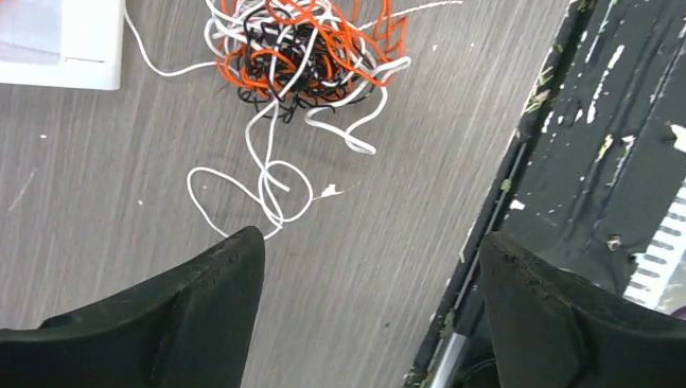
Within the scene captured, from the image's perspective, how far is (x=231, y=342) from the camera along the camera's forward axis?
4.73 inches

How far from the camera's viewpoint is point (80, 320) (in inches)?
3.10

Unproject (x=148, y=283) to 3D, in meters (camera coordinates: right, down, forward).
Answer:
(-0.041, 0.019, 0.102)

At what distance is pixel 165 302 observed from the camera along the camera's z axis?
0.290 feet

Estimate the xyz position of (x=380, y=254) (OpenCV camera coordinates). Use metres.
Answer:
(0.026, 0.042, 0.317)

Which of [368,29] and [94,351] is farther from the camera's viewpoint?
[368,29]

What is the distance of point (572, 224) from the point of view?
0.978ft

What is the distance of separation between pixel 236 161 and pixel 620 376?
10.68 inches

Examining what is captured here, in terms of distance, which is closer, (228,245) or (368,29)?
(228,245)

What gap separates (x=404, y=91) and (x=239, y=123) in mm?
108

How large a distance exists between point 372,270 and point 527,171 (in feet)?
0.408

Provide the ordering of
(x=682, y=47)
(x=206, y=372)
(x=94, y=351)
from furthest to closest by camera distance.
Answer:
1. (x=682, y=47)
2. (x=206, y=372)
3. (x=94, y=351)

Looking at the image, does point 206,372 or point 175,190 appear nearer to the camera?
point 206,372

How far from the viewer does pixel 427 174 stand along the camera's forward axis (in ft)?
0.980

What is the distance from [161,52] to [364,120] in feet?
0.434

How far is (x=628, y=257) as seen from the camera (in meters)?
0.300

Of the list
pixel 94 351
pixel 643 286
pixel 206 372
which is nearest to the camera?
pixel 94 351

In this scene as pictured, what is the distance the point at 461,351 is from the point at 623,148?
7.08 inches

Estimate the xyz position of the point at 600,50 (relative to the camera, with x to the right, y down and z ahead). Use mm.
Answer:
(160, -89, 269)

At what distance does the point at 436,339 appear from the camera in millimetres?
332

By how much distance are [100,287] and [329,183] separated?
181mm

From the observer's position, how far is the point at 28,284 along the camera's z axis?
1.119 feet

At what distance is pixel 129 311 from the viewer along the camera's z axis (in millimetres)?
84
